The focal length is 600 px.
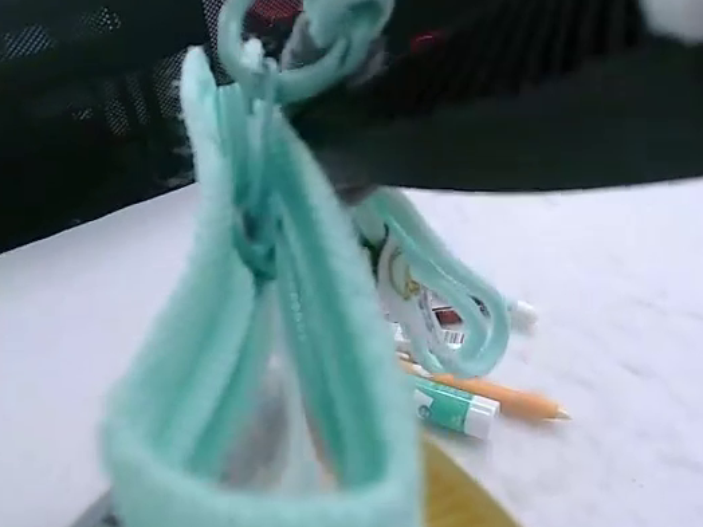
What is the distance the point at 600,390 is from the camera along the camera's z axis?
305mm

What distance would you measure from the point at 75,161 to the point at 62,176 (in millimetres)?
21

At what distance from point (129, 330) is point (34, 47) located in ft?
0.99

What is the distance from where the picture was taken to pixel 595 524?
25.6 centimetres

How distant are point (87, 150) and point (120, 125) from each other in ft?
0.14

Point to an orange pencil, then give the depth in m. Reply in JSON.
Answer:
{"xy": [499, 396], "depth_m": 0.304}

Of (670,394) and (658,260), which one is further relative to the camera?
(658,260)

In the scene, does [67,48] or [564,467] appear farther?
[67,48]

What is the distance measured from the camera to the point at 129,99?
58.9cm

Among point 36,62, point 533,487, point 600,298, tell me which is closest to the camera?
point 533,487

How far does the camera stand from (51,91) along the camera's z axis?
54.9 cm

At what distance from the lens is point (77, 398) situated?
1.091 feet

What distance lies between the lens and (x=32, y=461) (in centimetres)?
30.4

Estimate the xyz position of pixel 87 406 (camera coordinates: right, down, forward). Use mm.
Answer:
(-145, 79, 328)

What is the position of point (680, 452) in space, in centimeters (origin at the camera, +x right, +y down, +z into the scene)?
(14.7, 8.4, 27.7)

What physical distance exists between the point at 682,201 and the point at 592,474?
8.78 inches

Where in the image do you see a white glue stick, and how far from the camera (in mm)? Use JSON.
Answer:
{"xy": [452, 409], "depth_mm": 293}

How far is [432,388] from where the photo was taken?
0.30 meters

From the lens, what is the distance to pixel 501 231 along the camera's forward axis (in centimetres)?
40.5
